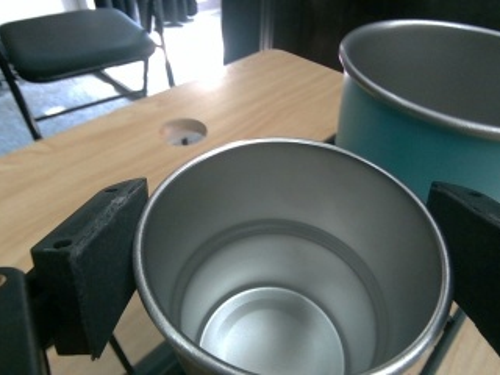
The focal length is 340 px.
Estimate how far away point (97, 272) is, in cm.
7.0
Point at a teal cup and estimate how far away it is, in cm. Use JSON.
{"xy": [424, 141], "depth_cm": 10.1}
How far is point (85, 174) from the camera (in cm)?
30.0
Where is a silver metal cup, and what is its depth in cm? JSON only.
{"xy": [291, 264], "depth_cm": 12.9}
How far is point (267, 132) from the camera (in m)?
0.359
